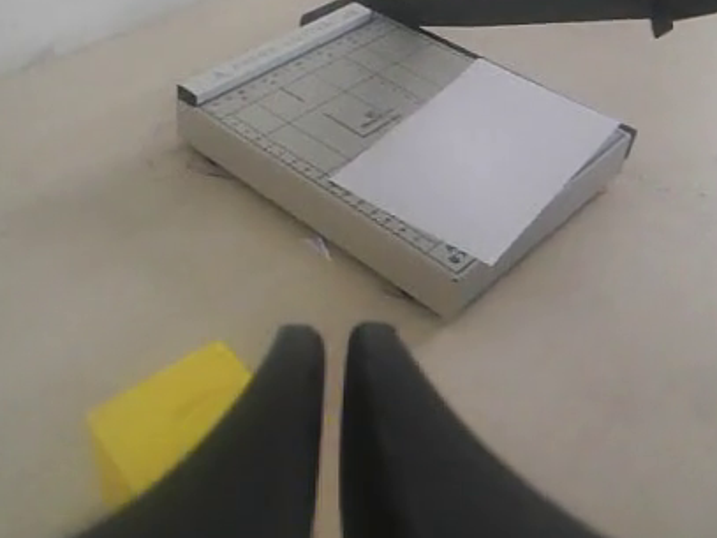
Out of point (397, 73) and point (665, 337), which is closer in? In this photo, of point (397, 73) and point (665, 337), the one closer to the camera is point (665, 337).
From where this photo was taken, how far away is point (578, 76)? The estimated depth of point (578, 76) from the camera is 0.631 meters.
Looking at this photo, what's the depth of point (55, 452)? In camera coordinates, point (55, 452) has a depth of 0.400 meters.
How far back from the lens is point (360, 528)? Point (360, 528) has a depth from the camera of 0.097 meters.
